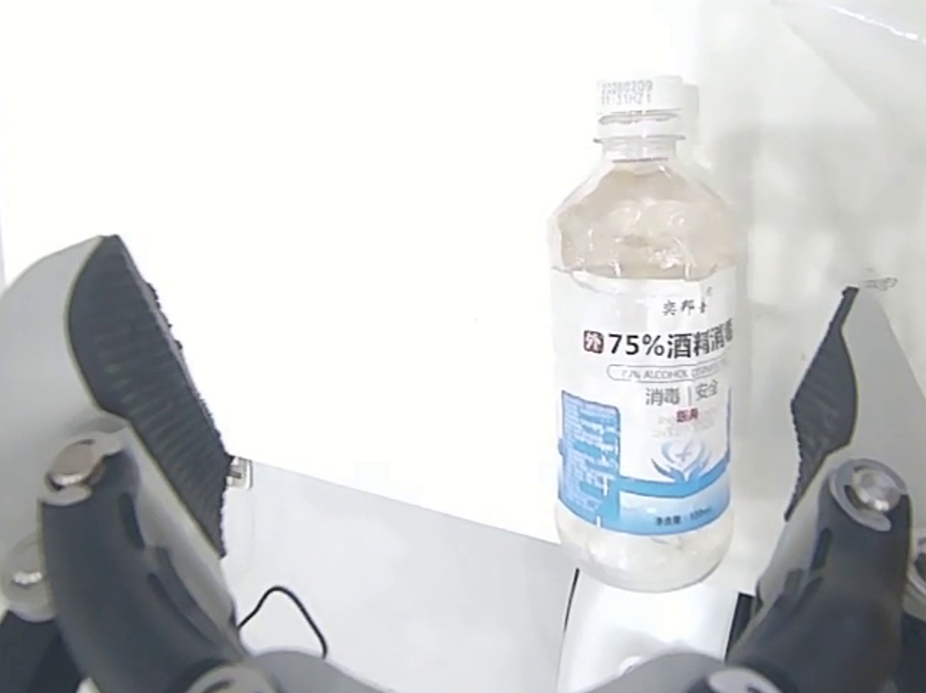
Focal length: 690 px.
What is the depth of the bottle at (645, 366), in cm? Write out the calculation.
Physical size ≈ 17.4 cm
Edge pixels: (645, 78), (645, 590)
Size in the image = 590 - 78 = 512 px
Distance from the camera = focal length * physical size / size in the image = 690 * 17.4 / 512 = 23.4 cm
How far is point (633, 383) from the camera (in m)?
0.223
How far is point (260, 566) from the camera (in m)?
1.195
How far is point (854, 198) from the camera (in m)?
0.250
